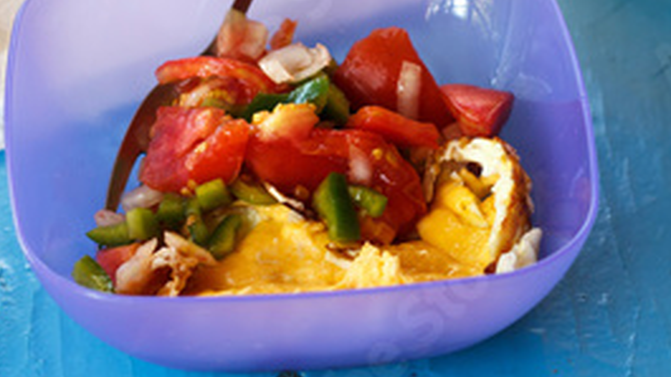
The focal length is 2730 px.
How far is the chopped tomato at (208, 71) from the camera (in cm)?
78.0
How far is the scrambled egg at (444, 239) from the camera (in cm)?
74.3
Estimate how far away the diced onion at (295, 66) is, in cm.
78.6
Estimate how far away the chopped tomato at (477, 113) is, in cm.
77.7
